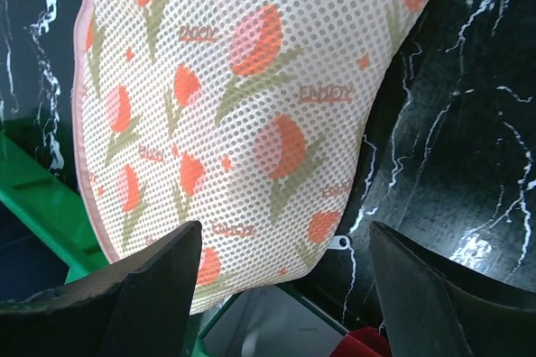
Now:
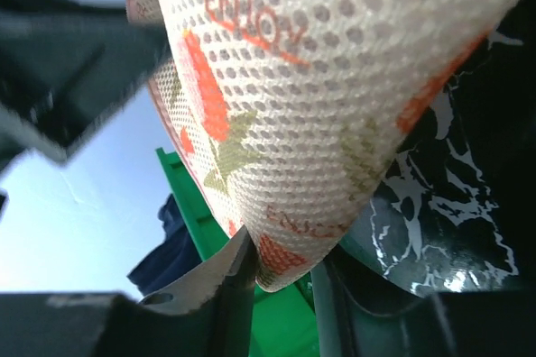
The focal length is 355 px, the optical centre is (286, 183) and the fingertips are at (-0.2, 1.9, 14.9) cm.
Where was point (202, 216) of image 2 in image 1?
[23, 183]
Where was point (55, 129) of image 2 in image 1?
out of view
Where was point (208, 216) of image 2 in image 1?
[38, 182]
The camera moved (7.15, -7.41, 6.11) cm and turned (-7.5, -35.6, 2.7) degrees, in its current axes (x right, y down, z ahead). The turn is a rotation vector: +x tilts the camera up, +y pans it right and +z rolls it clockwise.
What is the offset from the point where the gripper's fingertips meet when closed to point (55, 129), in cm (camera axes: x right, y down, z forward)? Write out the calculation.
Match in image 1: out of view, so can't triangulate
Estimated depth ~ 16.7 cm
Right of the camera ~ -11.1 cm
Down from the camera ~ -2.6 cm
Offset = (right, down, depth) - fingertips = (-11.1, -2.6, 16.7) - (-0.2, 1.9, 14.9) = (-10.9, -4.5, 1.8) cm
Between the fingers? no
